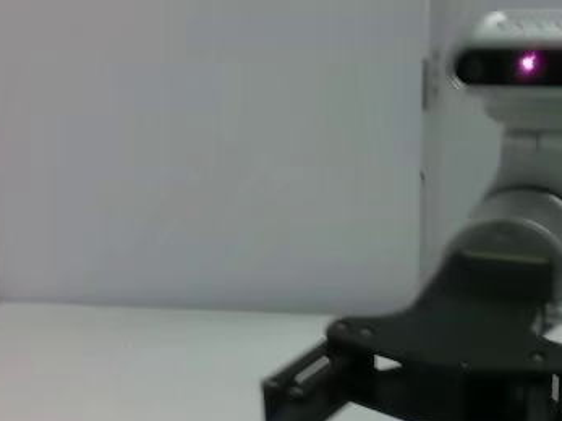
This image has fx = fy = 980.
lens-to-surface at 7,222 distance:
896 millimetres
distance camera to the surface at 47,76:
867 millimetres
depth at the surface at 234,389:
673 millimetres
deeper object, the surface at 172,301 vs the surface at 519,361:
The surface at 172,301
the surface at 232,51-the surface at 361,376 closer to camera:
The surface at 361,376
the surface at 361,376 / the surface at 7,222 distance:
614 millimetres
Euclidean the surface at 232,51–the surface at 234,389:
305 millimetres
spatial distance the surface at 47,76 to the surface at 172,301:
225 millimetres
